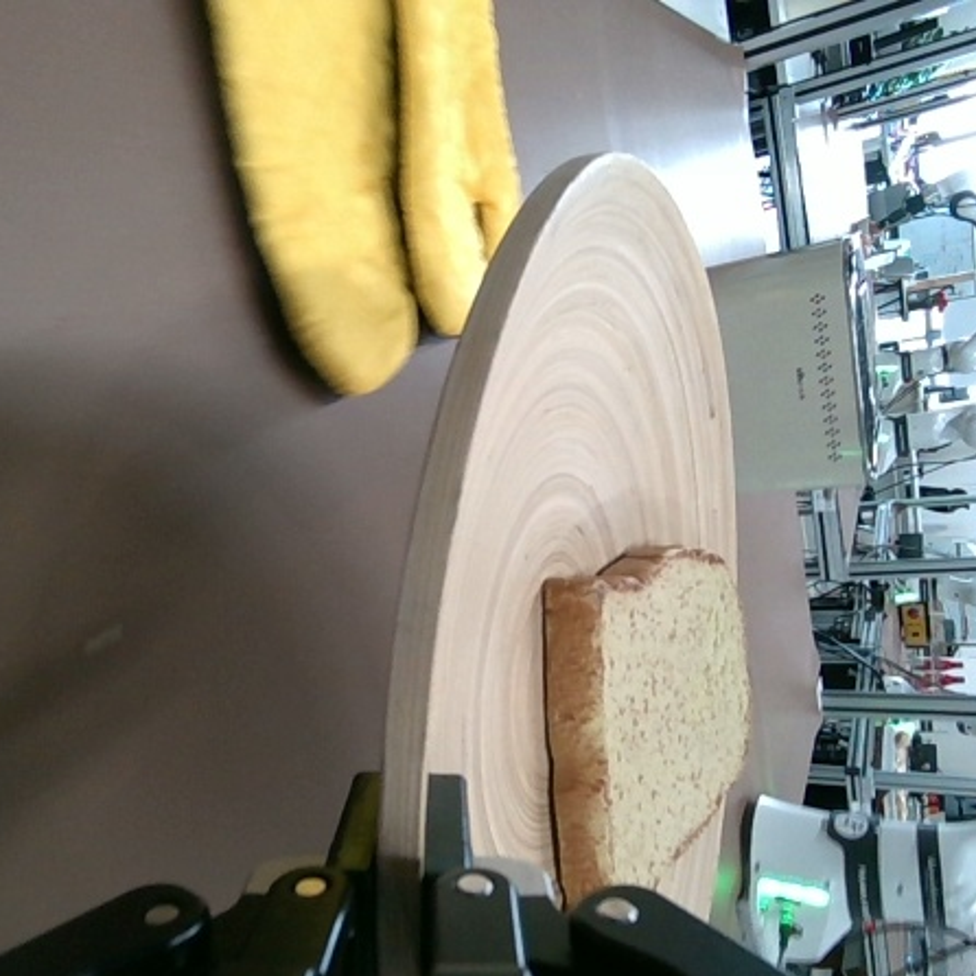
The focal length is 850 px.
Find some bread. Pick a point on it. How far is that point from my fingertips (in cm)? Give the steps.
Where the fingertips would meet: at (408, 855), depth ≈ 16.4 cm
Bread: at (646, 699), depth ≈ 26.2 cm
Forward = object depth − fingertip depth = 26.2 − 16.4 = 9.8 cm
Right of the fingertips ≈ 6.7 cm
Down from the fingertips ≈ -1.1 cm
Total distance = √(forward² + right² + down²) = √(9.8² + 6.7² + (-1.1)²) = 11.9 cm
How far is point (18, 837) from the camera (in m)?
0.244
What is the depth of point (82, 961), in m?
0.102
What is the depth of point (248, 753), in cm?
32.4
